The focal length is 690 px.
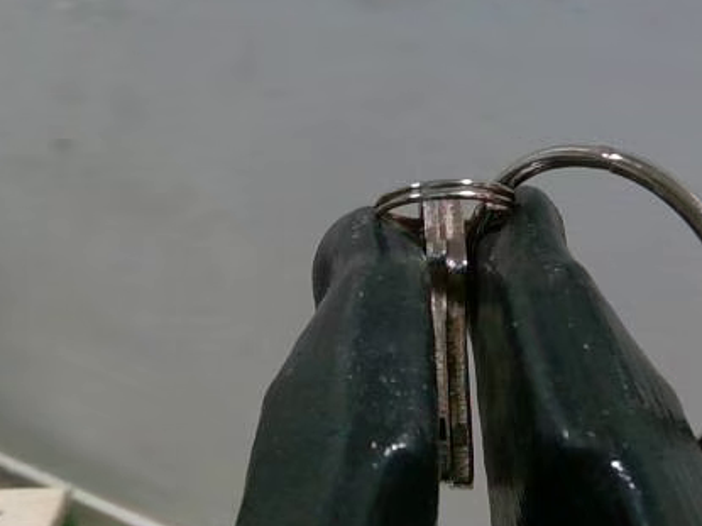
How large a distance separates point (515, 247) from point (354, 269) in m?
0.02

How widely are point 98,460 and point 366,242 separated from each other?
94.6 cm

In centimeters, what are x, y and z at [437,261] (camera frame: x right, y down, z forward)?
(1.1, 0.0, 9.1)

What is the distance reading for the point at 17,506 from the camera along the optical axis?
0.90 metres

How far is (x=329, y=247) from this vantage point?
0.09 meters

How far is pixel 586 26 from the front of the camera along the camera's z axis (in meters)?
0.40

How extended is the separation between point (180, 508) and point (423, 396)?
0.92 m

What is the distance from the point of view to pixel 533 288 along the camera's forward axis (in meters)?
0.07

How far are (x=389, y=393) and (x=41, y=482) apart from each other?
107.4cm

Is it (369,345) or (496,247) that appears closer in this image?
(369,345)

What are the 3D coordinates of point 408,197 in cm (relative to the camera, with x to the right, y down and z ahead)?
(0.8, -0.9, 9.5)

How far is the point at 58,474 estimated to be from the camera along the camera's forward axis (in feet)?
3.27

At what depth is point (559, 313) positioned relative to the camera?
6.9cm

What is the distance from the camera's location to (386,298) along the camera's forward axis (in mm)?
74

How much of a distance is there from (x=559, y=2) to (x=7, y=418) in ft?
3.01

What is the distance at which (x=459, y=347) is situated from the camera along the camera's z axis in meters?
0.09

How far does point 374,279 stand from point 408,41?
418 mm

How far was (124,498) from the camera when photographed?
0.95 metres

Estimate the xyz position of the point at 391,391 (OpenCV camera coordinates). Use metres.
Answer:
(0.004, 0.011, 0.062)
